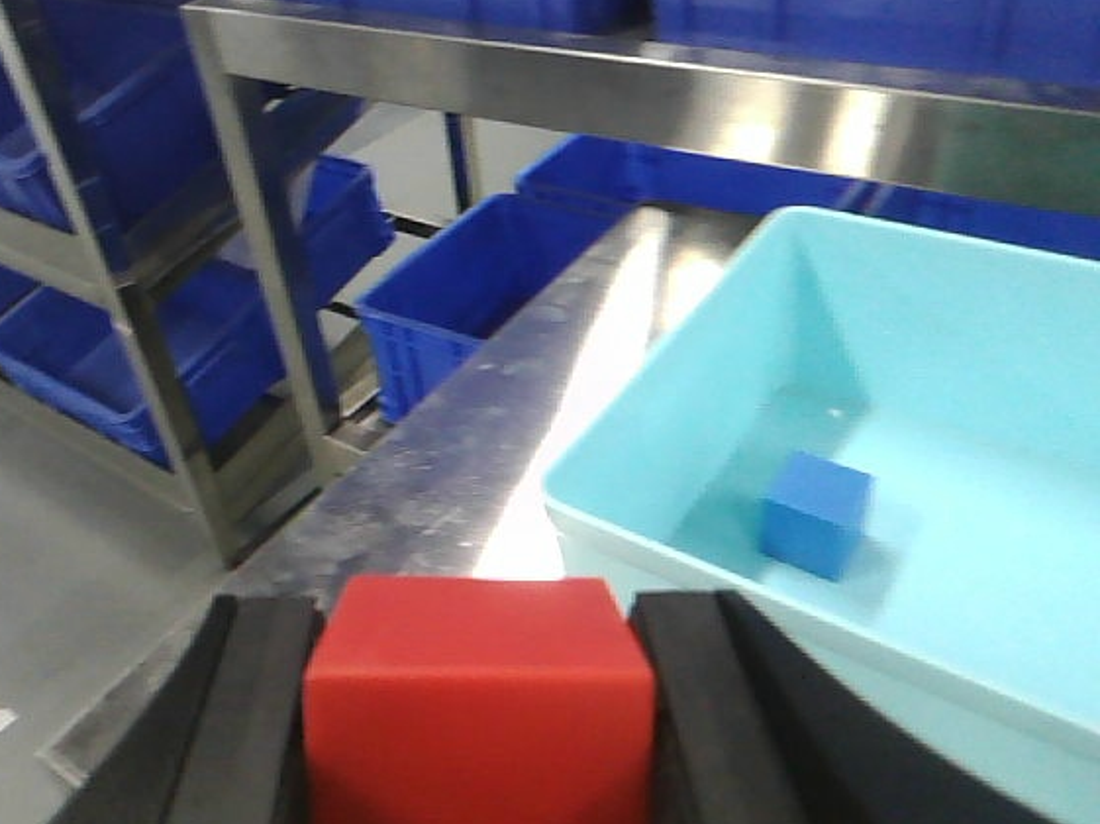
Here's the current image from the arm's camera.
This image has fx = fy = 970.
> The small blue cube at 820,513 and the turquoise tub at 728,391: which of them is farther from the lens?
That's the turquoise tub.
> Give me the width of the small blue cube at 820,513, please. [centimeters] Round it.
Close to 4 cm.
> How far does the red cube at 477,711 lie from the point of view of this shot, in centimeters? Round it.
Roughly 9 cm.
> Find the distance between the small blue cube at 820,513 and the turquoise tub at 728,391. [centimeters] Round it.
Estimated: 8 cm.
